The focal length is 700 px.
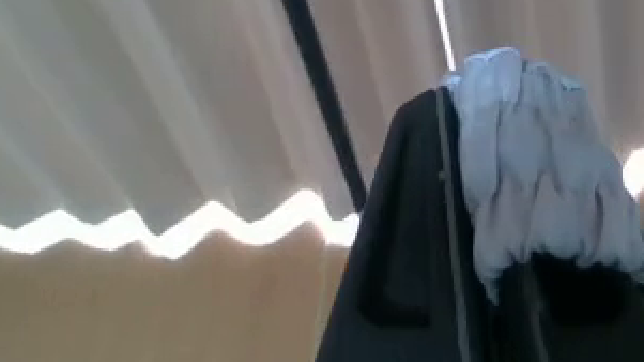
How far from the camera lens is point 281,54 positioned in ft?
3.490

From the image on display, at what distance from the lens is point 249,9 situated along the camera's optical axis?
1.009 m

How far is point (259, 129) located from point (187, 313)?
0.354m

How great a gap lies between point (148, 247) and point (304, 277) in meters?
0.345

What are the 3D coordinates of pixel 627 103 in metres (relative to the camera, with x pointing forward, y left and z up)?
(1.065, -0.486, 0.123)

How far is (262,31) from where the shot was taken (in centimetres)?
103.8

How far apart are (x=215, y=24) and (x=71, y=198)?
521 millimetres

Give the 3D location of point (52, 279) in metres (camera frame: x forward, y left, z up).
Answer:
(1.454, 0.515, -0.187)

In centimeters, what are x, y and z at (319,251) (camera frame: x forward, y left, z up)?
(130.3, 0.0, -12.5)

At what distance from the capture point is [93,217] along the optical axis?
1.429 meters

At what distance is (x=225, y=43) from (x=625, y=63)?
0.609 meters

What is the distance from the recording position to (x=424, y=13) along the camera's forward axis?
976 mm

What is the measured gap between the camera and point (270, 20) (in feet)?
3.332

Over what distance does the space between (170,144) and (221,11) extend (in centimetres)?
33.1

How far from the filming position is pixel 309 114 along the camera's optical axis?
3.751 feet

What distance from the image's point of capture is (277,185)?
1.331 meters

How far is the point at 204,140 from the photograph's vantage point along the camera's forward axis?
1.250 metres

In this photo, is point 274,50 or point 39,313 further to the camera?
point 39,313

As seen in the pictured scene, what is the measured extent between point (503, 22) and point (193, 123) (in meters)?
0.549

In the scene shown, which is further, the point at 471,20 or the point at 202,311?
the point at 202,311

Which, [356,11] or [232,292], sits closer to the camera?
[356,11]
